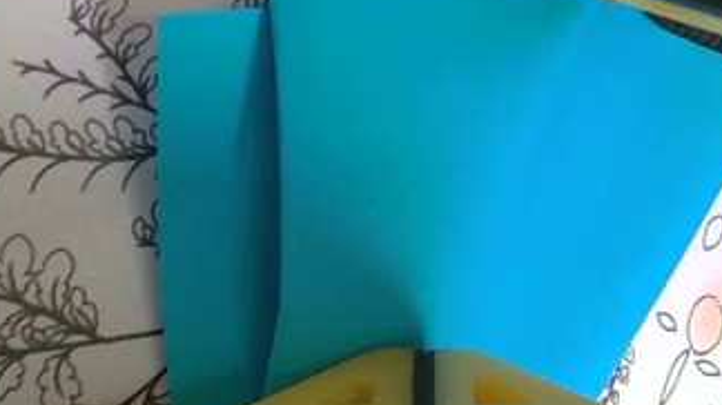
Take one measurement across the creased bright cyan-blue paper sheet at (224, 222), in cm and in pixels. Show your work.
Real span: about 1.1 cm
Opposite edges: (159, 222), (275, 222)
Span in pixels = 275 - 159 = 116 px
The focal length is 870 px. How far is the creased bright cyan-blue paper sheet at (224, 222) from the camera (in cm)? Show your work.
Depth = focal length * real span / span in pixels = 870 * 1.1 / 116 = 8.3 cm
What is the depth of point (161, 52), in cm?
8.0
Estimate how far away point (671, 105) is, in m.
0.12
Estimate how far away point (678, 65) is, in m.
0.12
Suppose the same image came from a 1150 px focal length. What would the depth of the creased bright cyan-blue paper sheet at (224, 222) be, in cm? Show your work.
Depth = focal length * real span / span in pixels = 1150 * 1.1 / 116 = 10.9 cm
